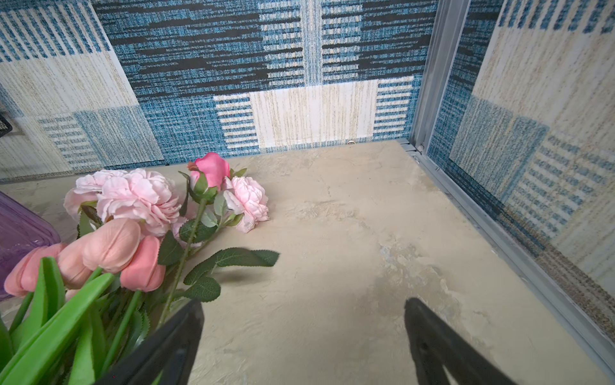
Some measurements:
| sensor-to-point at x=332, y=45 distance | 39 cm |
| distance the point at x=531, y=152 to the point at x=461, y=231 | 12 cm |
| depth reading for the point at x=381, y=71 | 41 cm |
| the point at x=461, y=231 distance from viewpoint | 28 cm |
